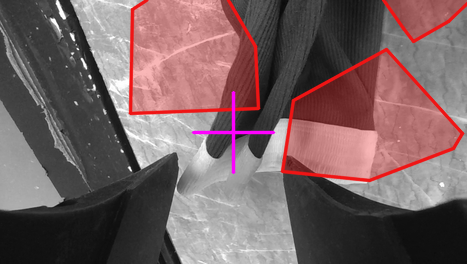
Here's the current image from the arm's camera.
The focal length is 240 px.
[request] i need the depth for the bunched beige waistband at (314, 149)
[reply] 15.7 centimeters.
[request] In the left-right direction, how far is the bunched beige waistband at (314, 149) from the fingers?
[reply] 5.6 centimeters to the right.
